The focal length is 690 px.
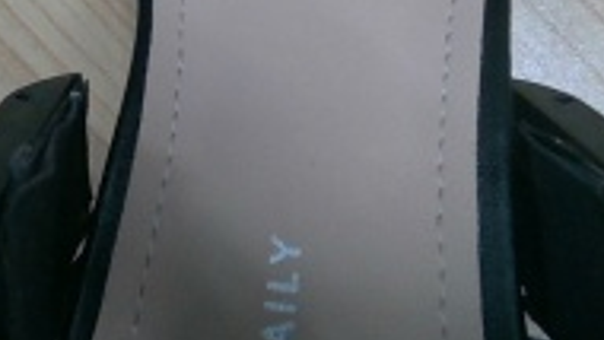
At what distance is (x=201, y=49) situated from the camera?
3.50 inches

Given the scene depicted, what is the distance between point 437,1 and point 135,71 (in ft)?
0.14

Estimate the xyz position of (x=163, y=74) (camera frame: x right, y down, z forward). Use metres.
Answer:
(-0.018, -0.012, 0.088)

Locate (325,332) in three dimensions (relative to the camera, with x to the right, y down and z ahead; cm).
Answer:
(0.2, 1.7, 7.7)

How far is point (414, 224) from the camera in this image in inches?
3.01

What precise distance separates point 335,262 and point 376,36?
0.101ft

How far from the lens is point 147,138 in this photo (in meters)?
0.08

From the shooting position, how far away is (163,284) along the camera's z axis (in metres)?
0.08

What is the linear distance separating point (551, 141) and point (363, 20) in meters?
0.03

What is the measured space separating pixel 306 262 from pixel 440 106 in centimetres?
2.3

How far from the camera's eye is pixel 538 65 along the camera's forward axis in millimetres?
121

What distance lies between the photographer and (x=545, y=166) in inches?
3.27

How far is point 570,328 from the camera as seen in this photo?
0.268 ft

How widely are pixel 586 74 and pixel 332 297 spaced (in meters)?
0.07

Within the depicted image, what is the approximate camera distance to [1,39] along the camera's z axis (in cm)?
12.0

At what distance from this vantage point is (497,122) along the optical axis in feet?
0.24

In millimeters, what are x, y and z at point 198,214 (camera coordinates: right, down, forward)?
(-12, 5, 81)
